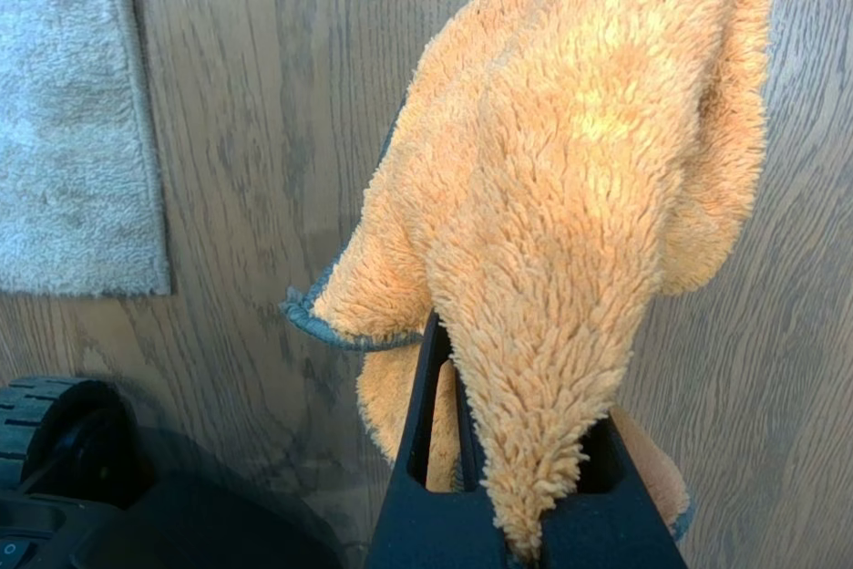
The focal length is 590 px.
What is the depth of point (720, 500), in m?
0.551
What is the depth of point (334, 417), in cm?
52.2
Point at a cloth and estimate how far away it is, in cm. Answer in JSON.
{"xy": [14, 188], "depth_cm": 42.8}
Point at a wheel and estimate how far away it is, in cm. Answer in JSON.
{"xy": [42, 404], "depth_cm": 43.0}
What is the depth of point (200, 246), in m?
0.463
